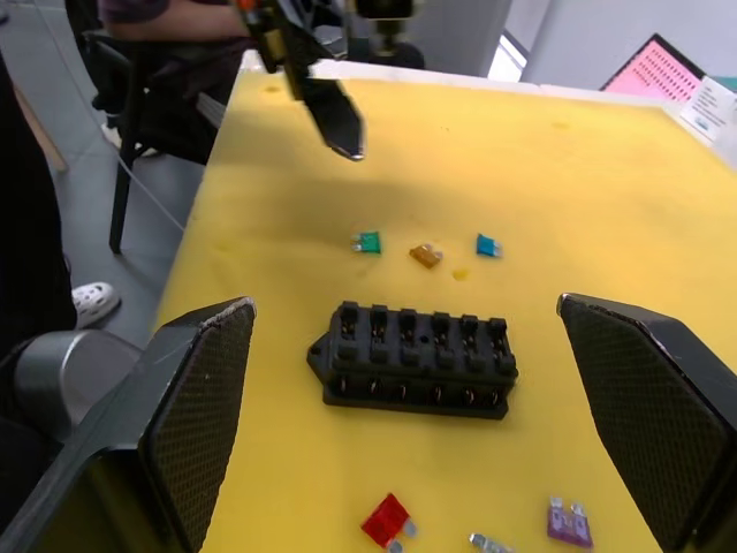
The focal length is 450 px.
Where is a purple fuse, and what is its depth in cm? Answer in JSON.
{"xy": [567, 527], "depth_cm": 19.4}
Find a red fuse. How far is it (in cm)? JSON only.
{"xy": [389, 519], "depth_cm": 18.7}
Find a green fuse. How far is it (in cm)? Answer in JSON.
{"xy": [364, 242], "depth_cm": 31.0}
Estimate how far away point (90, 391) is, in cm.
36.3
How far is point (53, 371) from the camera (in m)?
0.349
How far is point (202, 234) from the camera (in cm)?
30.0
